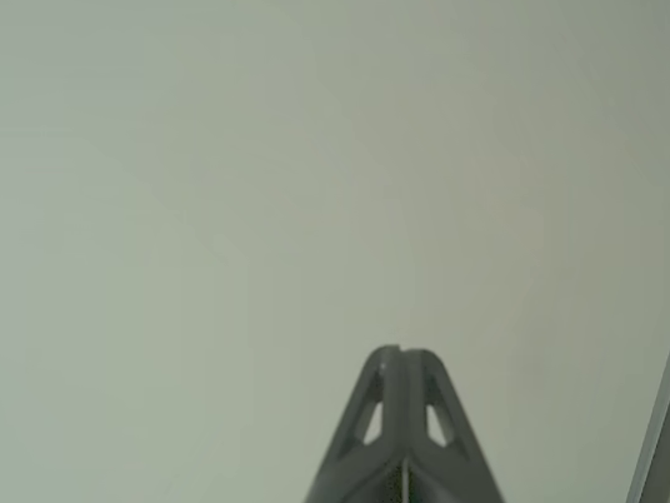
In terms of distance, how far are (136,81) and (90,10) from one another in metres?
0.068

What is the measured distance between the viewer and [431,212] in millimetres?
654

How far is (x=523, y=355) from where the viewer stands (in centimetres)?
72.1

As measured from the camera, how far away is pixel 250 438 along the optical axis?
0.753 metres

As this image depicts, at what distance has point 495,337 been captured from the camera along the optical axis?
2.333 feet

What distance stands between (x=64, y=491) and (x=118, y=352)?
0.224 metres

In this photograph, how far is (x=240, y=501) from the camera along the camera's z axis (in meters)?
0.789

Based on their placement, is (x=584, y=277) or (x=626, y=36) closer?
(x=626, y=36)

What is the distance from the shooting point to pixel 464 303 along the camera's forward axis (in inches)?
27.31

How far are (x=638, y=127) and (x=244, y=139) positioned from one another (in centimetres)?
39.8

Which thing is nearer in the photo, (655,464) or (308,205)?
(308,205)

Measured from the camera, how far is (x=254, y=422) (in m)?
0.745

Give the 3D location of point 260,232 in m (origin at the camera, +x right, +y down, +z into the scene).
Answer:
(-0.077, -0.019, 0.659)

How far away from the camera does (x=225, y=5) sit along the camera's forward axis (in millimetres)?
581

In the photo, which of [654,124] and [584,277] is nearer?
[654,124]

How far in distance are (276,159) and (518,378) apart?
1.279ft

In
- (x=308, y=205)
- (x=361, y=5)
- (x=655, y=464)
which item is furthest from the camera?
(x=655, y=464)

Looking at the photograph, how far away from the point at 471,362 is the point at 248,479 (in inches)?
12.82

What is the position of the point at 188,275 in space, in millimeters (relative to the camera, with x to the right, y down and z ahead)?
(-156, 28, 672)

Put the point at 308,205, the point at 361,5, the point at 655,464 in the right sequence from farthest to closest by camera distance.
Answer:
the point at 655,464, the point at 308,205, the point at 361,5

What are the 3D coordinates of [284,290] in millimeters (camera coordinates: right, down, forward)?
(-55, 45, 683)

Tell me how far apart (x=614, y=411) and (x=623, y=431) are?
39 mm

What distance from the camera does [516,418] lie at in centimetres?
75.6
